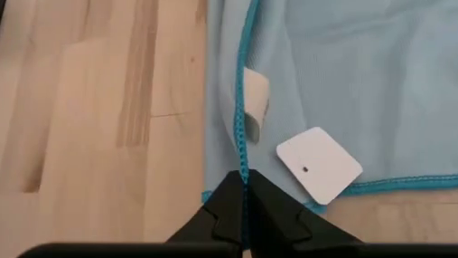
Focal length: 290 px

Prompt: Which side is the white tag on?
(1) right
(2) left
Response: 1

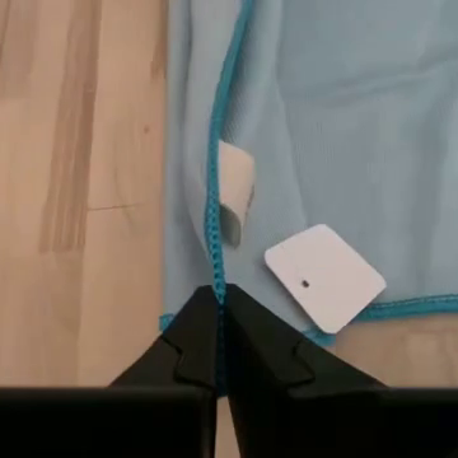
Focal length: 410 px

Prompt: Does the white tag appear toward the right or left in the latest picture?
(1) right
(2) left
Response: 1

